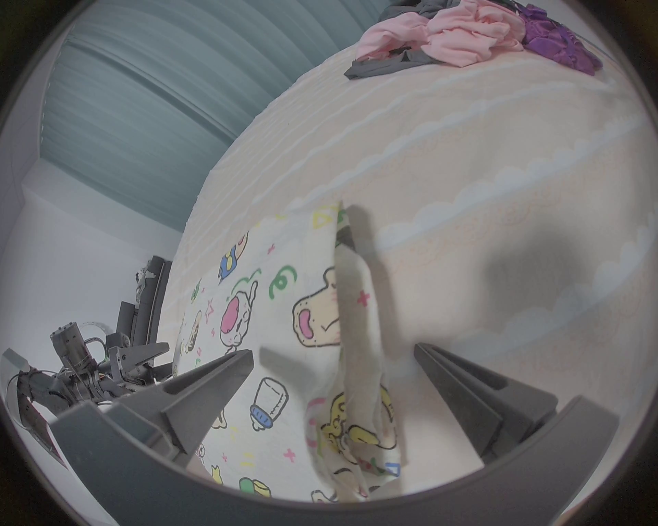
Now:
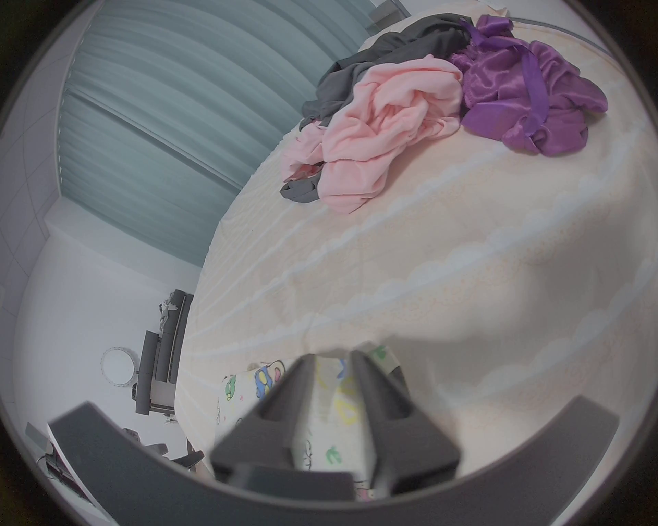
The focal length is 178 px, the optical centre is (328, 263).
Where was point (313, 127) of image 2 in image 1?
[413, 15]
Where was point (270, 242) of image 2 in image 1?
[341, 106]
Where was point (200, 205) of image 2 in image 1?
[191, 159]
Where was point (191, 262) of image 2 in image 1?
[174, 227]
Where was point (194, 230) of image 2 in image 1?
[181, 189]
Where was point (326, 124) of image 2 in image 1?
[424, 17]
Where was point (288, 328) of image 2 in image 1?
[439, 121]
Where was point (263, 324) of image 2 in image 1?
[372, 144]
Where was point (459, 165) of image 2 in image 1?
out of view
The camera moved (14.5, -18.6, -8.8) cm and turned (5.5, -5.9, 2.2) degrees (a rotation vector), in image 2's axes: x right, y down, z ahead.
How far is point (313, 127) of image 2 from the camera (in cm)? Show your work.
In image 1: (413, 15)
Lens distortion: too large to triangulate
Estimated depth ≈ 20.5 cm
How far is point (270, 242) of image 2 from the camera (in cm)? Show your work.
In image 1: (341, 106)
Lens distortion: too large to triangulate
Estimated depth ≈ 33.0 cm
